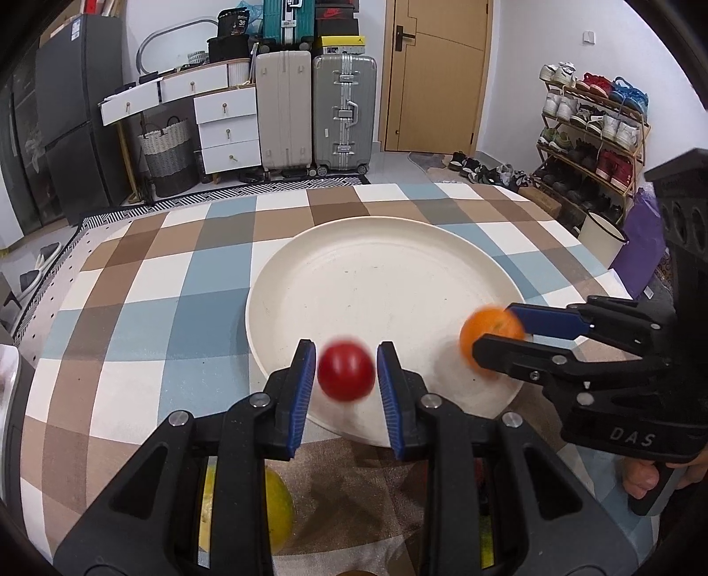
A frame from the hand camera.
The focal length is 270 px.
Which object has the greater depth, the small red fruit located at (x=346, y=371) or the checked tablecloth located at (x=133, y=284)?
the checked tablecloth
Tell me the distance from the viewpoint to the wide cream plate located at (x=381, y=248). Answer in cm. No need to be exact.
27 cm
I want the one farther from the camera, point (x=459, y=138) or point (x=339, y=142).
point (x=459, y=138)
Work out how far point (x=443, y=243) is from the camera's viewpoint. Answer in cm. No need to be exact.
27 cm
